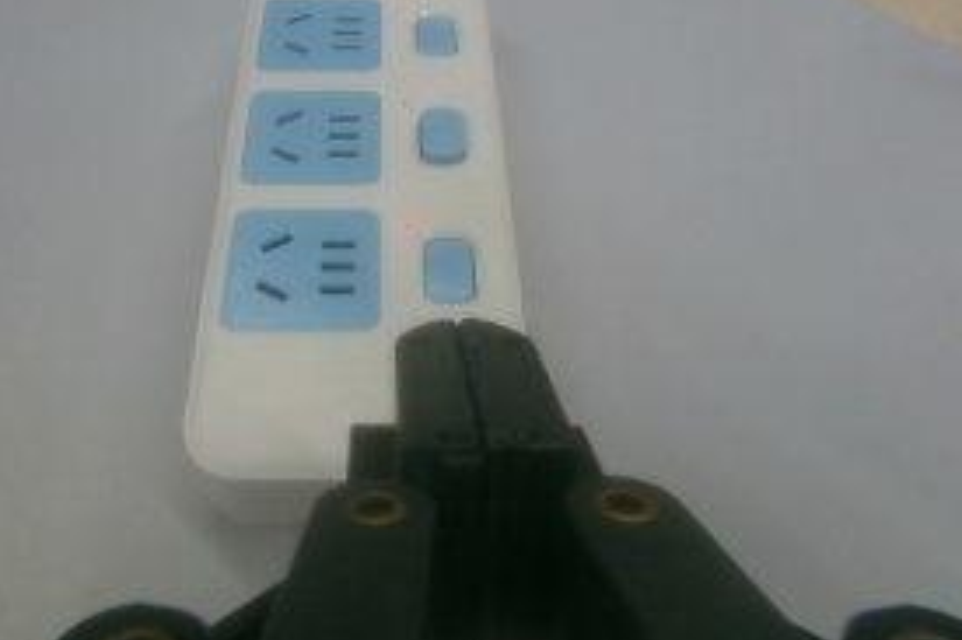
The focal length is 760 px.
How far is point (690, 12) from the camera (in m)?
0.271
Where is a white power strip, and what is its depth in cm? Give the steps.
Pixel: (362, 236)
Opposite edges: (216, 228), (514, 270)
Apparent size = √((514 − 216)² + (270 − 228)²) = 301 px
Real size ≈ 7.0 cm
Distance from the camera = focal length × real size / apparent size = 760 × 7.0 / 301 = 17.7 cm
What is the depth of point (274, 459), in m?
0.147
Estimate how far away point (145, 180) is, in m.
0.223
